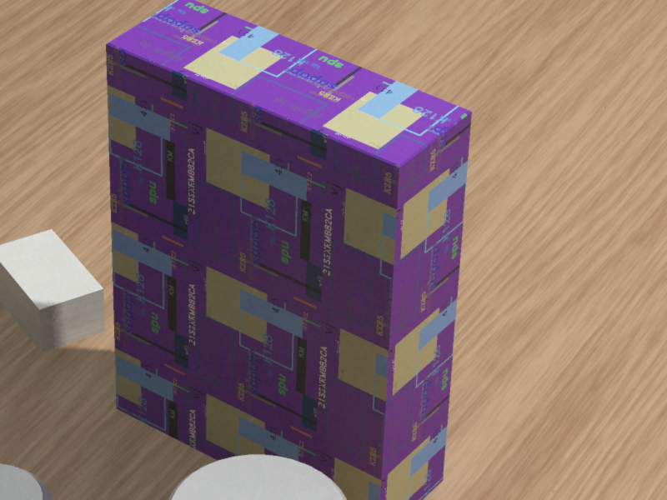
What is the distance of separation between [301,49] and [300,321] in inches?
4.98

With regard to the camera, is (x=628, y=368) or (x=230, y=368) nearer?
(x=230, y=368)

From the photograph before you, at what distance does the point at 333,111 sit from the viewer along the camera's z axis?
1.055 meters

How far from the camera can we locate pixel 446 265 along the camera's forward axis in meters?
1.098

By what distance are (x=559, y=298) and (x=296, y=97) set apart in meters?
0.305

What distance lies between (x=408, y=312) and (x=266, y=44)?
14.1cm

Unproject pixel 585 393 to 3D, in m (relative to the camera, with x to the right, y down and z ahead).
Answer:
(0.133, 0.076, 1.249)

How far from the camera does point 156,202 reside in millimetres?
1129

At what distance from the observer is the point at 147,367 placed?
3.915 ft

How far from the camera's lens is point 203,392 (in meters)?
1.176

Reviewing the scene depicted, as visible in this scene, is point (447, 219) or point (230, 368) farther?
point (230, 368)

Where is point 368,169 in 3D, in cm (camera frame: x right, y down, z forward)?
(1.5, -3.5, 103.3)

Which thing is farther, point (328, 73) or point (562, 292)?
point (562, 292)

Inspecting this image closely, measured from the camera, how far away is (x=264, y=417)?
1.157 meters

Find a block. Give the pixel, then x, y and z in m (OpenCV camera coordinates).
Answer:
[49, 291], at (-0.151, 0.022, 1.259)

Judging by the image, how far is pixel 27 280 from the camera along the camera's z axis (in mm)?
1266

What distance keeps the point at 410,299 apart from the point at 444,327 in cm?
4.8

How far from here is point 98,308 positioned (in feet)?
4.160
